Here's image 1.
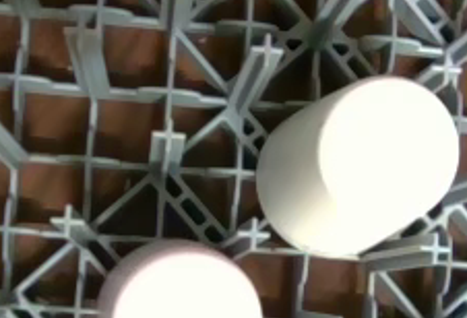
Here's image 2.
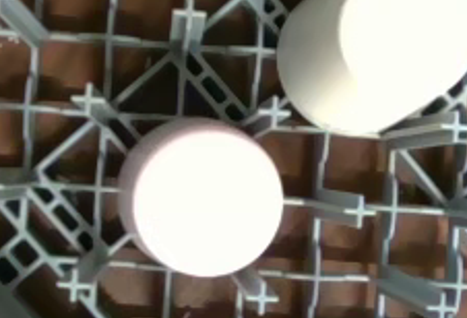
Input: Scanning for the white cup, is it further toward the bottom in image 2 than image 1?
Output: no
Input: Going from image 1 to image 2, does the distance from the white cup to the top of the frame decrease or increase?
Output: decrease
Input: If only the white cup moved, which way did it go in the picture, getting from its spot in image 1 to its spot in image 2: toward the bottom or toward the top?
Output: toward the top
